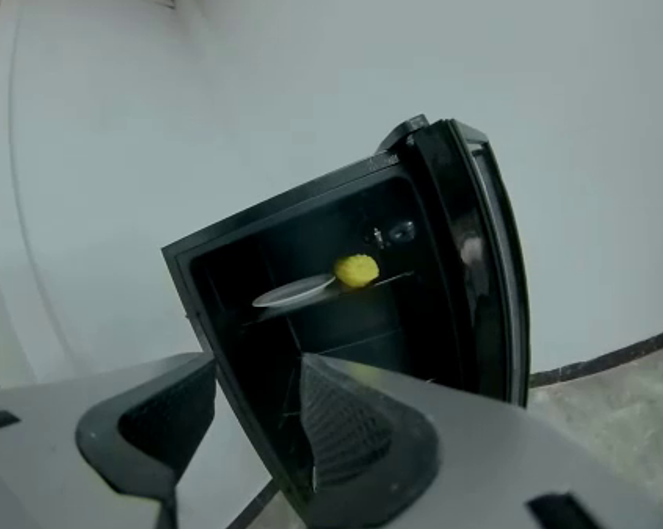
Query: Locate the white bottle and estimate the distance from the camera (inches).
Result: not visible
Query: Point to a door.
Result: x=477, y=268
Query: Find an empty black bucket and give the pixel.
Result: not in this picture
Query: Given the point at x=80, y=230 and the point at x=215, y=97, return the one closer to the camera.
Result: point at x=80, y=230
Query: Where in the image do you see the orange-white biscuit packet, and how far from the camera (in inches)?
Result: not found
Query: Find the pale plate. Give the pixel, then the depth in inches.
Result: x=293, y=295, 17.4 in
Query: How far away from the viewer does the point at x=129, y=41 sit? Report lengths in inches. Number only.
Result: 20.3
